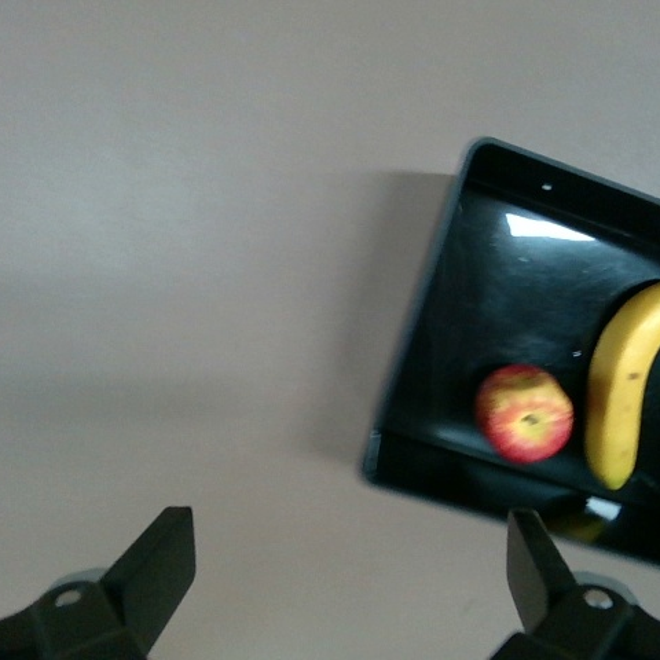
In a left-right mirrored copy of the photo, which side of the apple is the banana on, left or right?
Left
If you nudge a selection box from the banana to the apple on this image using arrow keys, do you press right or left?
Left
